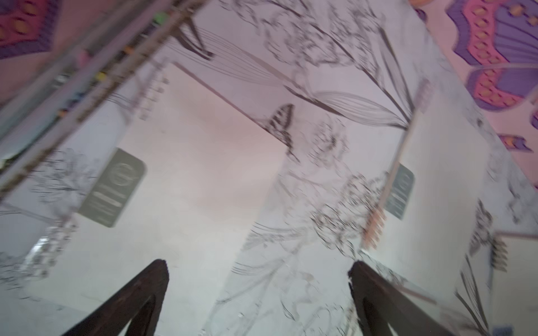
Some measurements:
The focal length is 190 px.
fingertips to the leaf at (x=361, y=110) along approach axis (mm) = 197
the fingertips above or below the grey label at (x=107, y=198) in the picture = below
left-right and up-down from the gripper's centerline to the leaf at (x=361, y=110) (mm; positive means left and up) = -138, 35
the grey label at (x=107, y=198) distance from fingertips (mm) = 151
